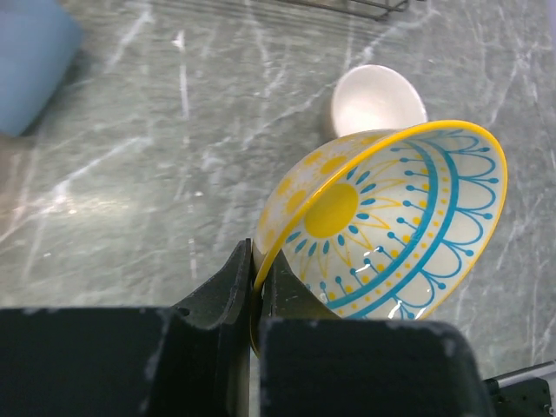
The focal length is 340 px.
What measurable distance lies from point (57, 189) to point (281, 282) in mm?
288

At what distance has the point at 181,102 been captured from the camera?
0.347 m

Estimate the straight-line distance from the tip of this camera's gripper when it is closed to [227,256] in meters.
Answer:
0.203

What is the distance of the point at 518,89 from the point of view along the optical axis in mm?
521

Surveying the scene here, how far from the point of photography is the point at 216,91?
36.1 cm

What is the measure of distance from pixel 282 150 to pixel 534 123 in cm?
42.8

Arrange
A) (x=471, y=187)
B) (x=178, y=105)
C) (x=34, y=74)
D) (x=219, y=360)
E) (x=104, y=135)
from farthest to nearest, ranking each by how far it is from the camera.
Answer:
(x=178, y=105) → (x=104, y=135) → (x=34, y=74) → (x=471, y=187) → (x=219, y=360)

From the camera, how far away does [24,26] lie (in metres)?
0.245

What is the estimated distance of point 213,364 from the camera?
2.10 inches

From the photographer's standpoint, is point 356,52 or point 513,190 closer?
point 356,52

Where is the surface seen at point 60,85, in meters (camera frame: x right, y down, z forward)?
(-0.201, -0.116, 0.312)

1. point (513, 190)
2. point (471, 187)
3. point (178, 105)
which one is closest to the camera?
point (471, 187)

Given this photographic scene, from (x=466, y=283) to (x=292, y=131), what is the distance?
0.993 ft

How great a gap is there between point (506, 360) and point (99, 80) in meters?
0.596

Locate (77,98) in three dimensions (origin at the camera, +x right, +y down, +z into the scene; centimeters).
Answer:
(-18.7, -10.5, 31.6)

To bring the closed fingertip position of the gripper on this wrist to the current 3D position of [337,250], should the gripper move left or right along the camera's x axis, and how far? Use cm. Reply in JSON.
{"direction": "right", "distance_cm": 3.9}

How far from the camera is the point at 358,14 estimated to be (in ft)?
1.408

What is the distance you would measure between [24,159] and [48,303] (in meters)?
0.128

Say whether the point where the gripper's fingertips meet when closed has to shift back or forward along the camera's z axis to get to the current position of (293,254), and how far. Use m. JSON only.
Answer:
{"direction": "forward", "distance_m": 0.022}

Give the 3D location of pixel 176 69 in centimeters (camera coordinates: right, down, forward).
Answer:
(-10.3, -14.6, 34.9)

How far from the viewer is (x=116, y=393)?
0.096ft

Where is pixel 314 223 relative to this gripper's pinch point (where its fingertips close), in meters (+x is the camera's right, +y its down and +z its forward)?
(0.025, -0.011, 0.024)

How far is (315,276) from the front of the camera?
182mm

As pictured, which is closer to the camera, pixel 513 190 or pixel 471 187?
pixel 471 187

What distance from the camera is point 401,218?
0.590 feet

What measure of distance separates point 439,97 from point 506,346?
351 mm

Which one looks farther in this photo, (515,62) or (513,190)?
(515,62)
